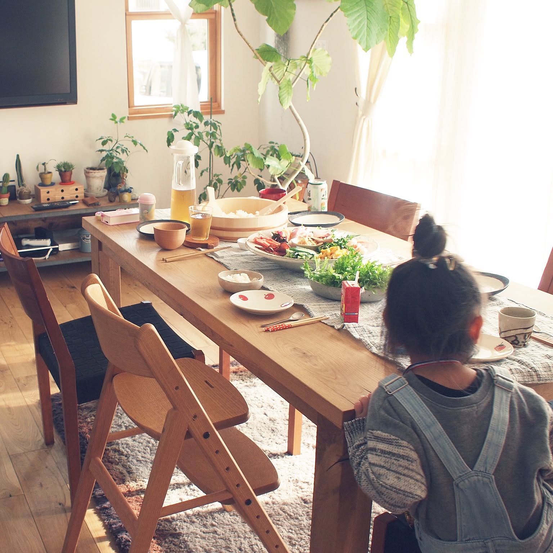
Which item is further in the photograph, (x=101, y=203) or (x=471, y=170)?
(x=101, y=203)

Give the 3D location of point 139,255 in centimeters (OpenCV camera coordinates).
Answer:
(-44, -7, 213)

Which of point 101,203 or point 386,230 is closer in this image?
point 386,230

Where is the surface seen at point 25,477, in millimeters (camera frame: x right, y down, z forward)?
(-844, 676, 2223)

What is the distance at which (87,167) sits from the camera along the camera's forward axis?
437 centimetres

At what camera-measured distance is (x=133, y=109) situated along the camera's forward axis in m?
4.47

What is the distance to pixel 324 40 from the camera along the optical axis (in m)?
4.12

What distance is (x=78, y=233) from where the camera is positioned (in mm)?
4285

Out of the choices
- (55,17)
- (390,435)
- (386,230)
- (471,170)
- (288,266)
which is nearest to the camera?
(390,435)

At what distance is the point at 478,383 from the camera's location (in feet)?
3.88

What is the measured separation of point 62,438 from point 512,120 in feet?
7.73

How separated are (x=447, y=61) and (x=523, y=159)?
660 millimetres

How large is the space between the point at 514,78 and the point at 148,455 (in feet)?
7.39

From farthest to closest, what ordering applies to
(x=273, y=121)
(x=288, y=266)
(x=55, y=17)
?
(x=273, y=121), (x=55, y=17), (x=288, y=266)

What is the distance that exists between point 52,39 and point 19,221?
3.70 feet

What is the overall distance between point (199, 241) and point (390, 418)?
1257 mm

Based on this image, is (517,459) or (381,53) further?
(381,53)

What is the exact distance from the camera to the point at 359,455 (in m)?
1.17

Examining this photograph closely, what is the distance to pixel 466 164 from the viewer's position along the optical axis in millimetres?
3270

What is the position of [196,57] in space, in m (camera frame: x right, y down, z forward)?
(-0.57, -1.56, 4.70)

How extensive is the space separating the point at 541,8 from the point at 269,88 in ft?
7.55

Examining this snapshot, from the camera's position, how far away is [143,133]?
4.52m

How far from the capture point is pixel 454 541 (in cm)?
116
